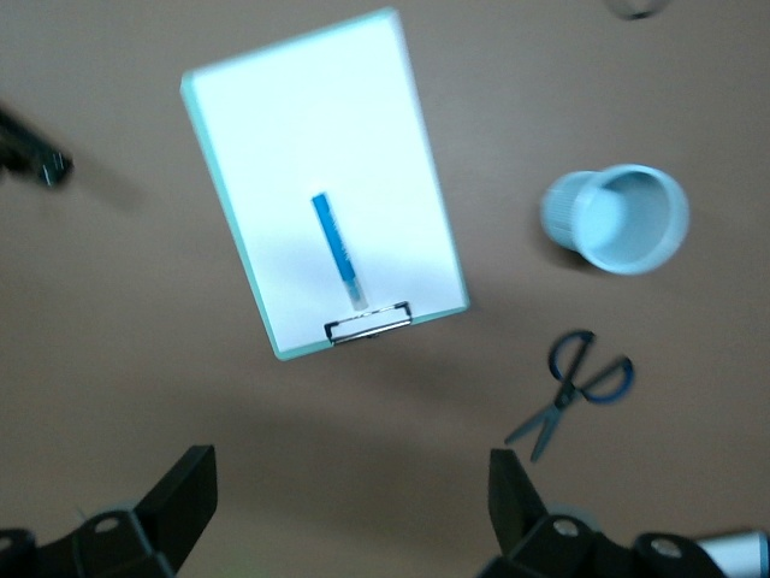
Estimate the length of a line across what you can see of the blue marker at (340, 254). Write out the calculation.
True size ~ 12.7 cm
Edge pixels: (318, 195), (361, 309)
Size in pixels = sqrt((361 - 318)**2 + (309 - 195)**2) = 122 px
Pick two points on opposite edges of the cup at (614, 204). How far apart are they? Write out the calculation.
True size ~ 8.8 cm
Edge pixels: (614, 166), (614, 272)
Size in pixels = 272 - 166 = 106 px
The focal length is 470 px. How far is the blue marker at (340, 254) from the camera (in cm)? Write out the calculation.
Depth = focal length * true size / size in pixels = 470 * 12.7 / 122 = 48.9 cm
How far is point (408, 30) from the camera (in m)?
0.450
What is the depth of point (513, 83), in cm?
45.6
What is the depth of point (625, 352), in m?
0.506
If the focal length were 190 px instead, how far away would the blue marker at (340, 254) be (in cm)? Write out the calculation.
Depth = focal length * true size / size in pixels = 190 * 12.7 / 122 = 19.8 cm
